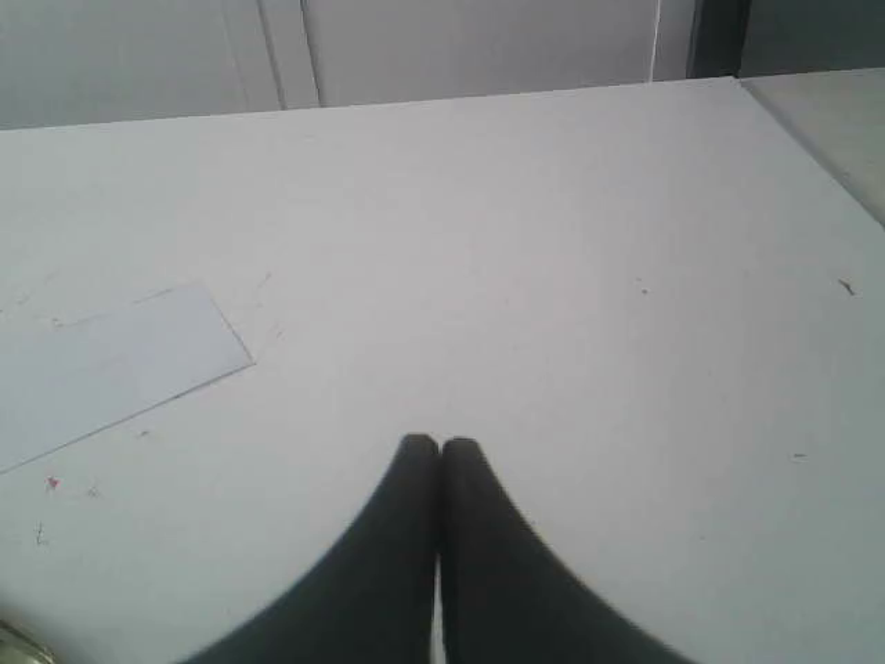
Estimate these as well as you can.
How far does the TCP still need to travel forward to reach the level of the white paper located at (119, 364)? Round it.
27 cm

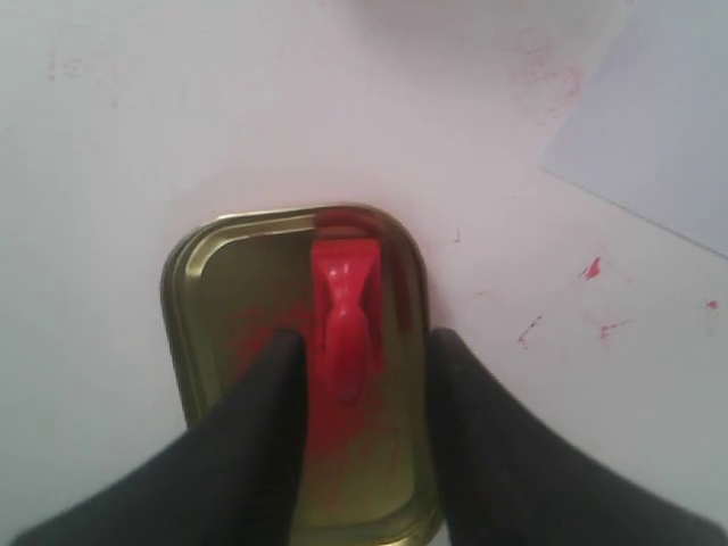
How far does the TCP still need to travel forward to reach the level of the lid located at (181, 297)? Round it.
7 cm

